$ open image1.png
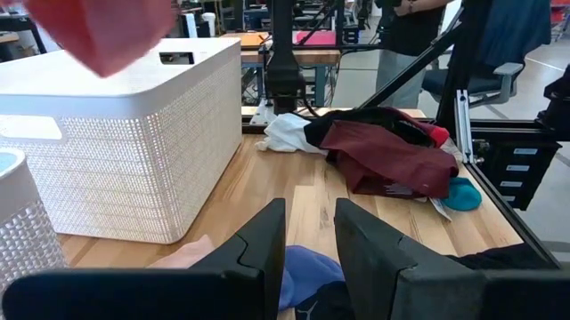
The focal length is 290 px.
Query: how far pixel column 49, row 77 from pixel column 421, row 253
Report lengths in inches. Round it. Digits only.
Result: 24
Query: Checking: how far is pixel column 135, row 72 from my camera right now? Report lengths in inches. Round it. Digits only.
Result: 25
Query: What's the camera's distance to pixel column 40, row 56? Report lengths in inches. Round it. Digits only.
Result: 18
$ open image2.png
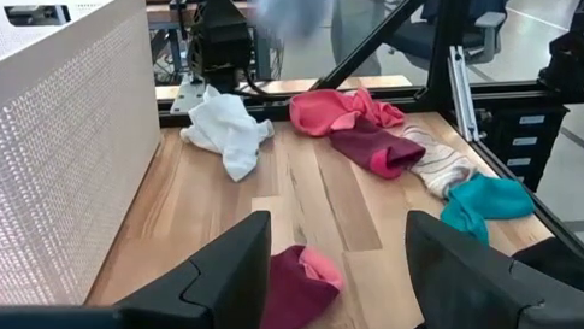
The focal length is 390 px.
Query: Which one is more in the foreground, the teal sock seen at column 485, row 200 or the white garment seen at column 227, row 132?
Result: teal sock
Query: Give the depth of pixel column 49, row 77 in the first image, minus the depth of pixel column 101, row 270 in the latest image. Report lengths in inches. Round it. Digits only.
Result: 4
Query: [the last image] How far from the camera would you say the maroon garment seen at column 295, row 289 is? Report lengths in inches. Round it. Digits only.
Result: 13
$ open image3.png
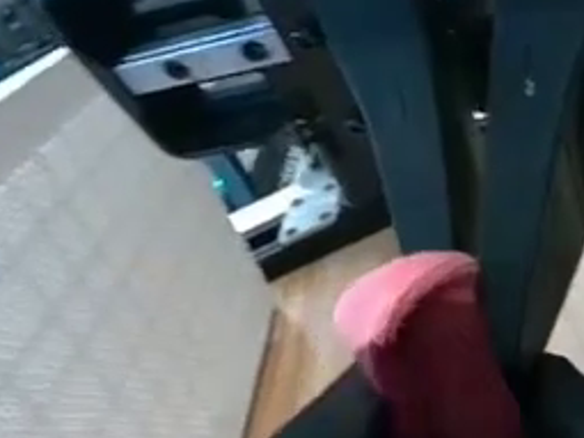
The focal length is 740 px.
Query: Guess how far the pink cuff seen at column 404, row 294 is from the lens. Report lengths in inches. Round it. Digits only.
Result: 4
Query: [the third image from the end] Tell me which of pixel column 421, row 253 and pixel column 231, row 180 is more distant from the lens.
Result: pixel column 231, row 180
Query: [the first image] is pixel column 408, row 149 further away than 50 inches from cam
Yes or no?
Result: no
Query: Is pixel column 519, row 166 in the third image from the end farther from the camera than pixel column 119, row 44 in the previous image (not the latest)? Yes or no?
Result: yes
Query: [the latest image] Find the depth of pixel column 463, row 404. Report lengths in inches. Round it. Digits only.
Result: 3
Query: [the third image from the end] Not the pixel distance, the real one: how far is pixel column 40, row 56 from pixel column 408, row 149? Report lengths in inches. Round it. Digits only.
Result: 25
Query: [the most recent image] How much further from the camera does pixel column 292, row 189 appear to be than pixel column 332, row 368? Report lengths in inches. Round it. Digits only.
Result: 10
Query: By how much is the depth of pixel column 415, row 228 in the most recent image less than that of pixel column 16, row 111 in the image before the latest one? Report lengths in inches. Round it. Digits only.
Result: 5
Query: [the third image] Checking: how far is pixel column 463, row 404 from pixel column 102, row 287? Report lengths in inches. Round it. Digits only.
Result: 11
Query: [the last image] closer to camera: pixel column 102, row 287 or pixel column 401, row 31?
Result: pixel column 401, row 31
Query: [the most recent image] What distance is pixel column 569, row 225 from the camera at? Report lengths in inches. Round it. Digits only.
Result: 4
